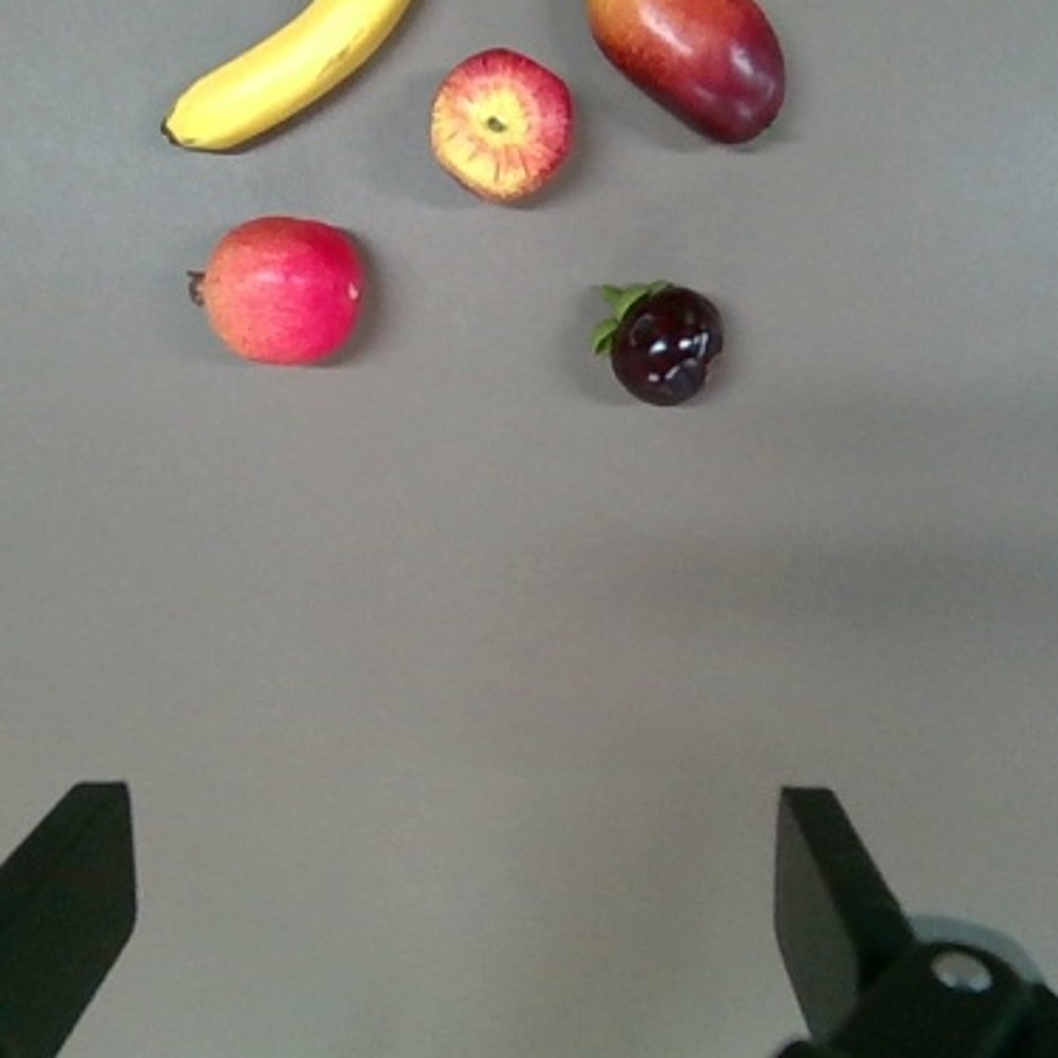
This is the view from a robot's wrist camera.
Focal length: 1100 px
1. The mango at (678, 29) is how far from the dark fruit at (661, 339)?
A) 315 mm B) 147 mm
B) 147 mm
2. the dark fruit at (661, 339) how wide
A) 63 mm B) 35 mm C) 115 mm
A) 63 mm
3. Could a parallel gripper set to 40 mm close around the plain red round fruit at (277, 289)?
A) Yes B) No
B) No
